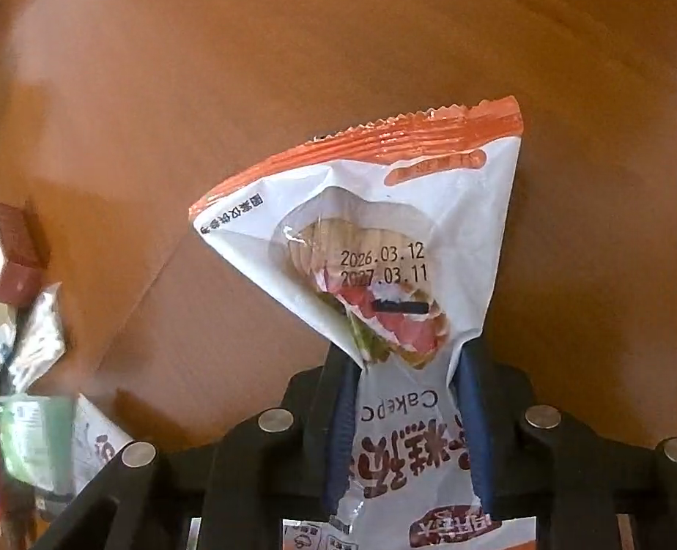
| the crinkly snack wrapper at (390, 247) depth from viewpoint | 10 cm |
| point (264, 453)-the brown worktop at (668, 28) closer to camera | point (264, 453) |
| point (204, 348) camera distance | 19 cm |
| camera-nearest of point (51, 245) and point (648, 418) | point (648, 418) |
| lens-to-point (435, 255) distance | 10 cm |
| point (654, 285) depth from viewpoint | 11 cm |
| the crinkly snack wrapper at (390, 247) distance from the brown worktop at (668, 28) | 14 cm |
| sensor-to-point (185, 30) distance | 23 cm |
